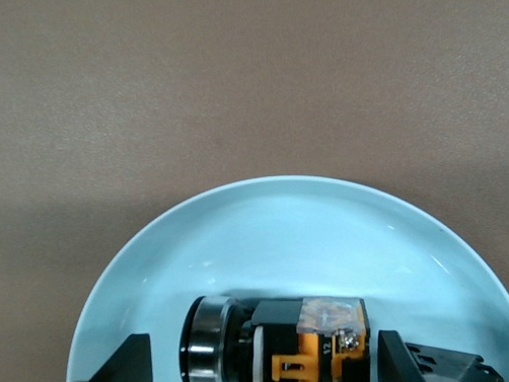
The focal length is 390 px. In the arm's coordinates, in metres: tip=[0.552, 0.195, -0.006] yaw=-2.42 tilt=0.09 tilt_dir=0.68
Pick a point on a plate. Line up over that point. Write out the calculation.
Plate: pixel (271, 236)
Spot straight below the gripper: (266, 341)
Error right in the picture ≈ 0.003 m
Error up in the picture ≈ 0.044 m
Picture right, in the arm's axes = (cos(yaw), sin(yaw)) = (cos(-2.42), sin(-2.42)) = (-0.751, -0.661)
Picture up, in the arm's axes = (-sin(yaw), cos(yaw)) = (0.661, -0.751)
Move = error right × picture right + error up × picture up = 0.003 × (-0.751, -0.661) + 0.044 × (0.661, -0.751) = (0.027, -0.035) m
New position = tip + move = (0.552, 0.195) + (0.027, -0.035) = (0.579, 0.160) m
Length of the move = √(0.027² + (-0.035)²) = 0.044 m
Lined up already (within 0.02 m)? 0.044 ≥ 0.02, so no
